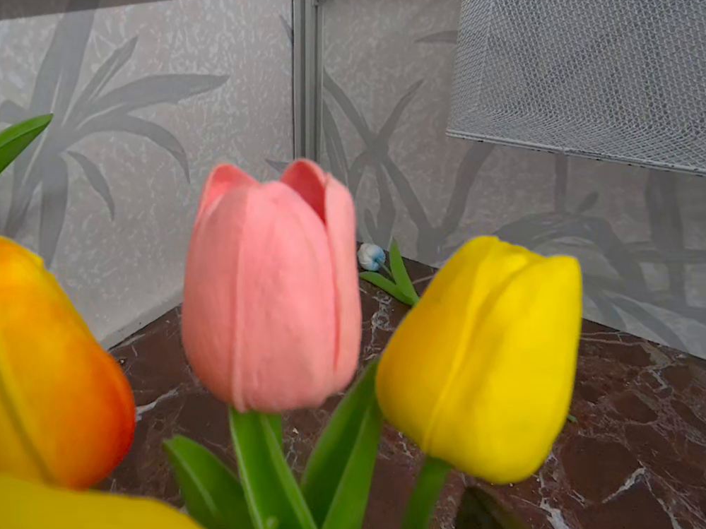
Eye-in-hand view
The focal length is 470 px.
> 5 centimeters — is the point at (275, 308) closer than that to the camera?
No
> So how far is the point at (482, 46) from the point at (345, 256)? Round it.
Roughly 58 centimeters.
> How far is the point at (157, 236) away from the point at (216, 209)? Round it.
roughly 57 centimeters
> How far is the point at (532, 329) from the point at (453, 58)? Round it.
63 centimeters or so.
